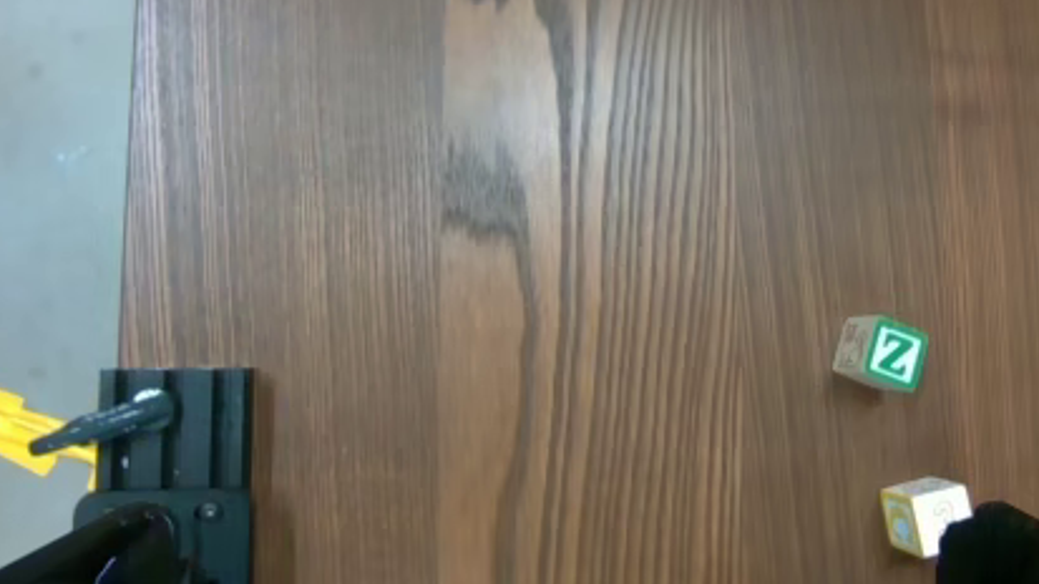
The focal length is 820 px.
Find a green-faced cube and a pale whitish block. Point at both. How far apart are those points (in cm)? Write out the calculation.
Green-faced cube: at (881, 348), depth ≈ 39.8 cm
Pale whitish block: at (927, 504), depth ≈ 39.8 cm
Gap across the image ≈ 8.0 cm
Depth gap = 39.8 - 39.8 = 0.0 cm
Straight-line distance = √(gap across the image² + depth gap²) = √(8.0² + 0.0²) = 8.0 cm
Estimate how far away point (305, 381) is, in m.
0.379
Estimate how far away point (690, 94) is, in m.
0.430
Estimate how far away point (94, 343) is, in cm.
36.5
